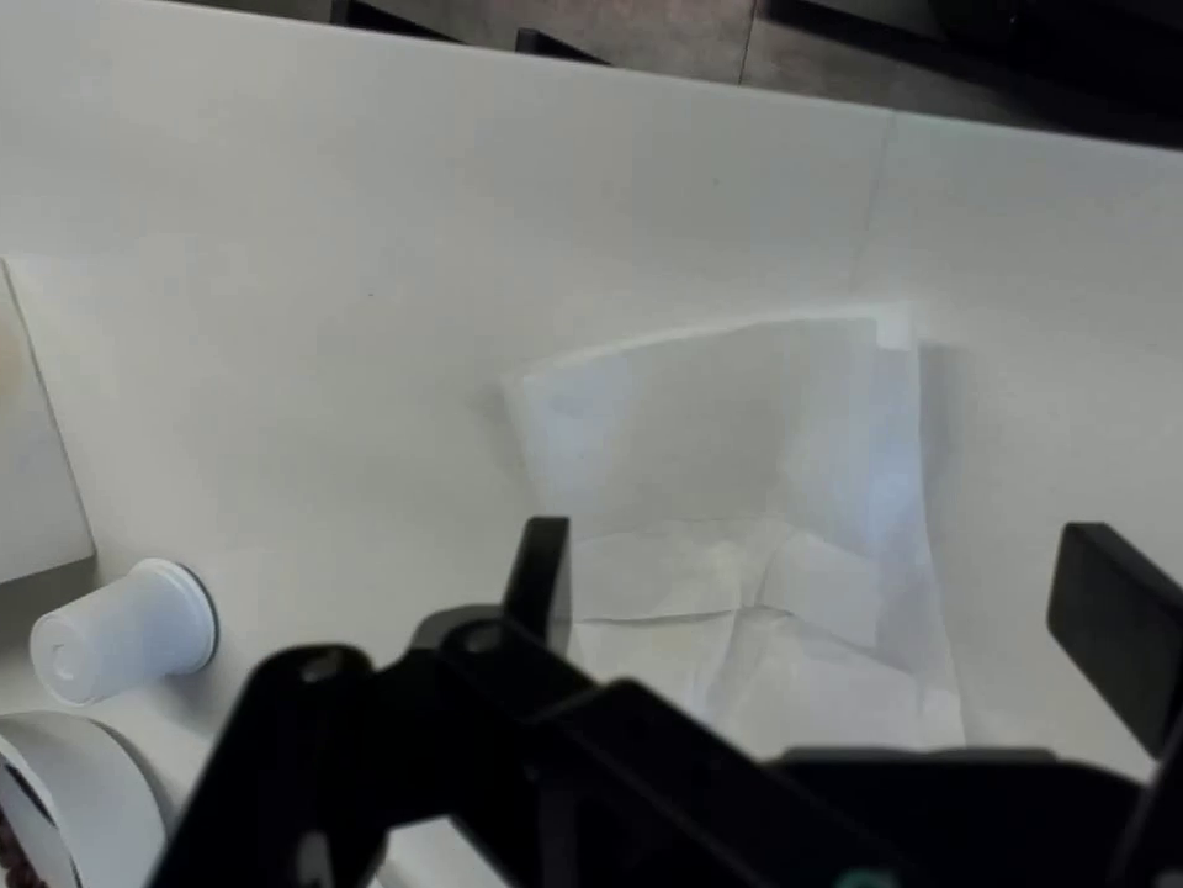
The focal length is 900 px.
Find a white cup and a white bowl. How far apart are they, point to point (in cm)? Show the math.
White cup: at (125, 637), depth: about 33.6 cm
White bowl: at (59, 750), depth: about 36.1 cm
Offset in the image plane: about 6.4 cm
Depth offset = 36.1 - 33.6 = 2.5 cm
Straight-line distance = sqrt(offset in the image plane^2 + depth offset^2) = sqrt(6.4^2 + 2.5^2) = 6.9 cm
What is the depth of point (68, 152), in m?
0.351
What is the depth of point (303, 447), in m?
0.326
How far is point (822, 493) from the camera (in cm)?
24.9
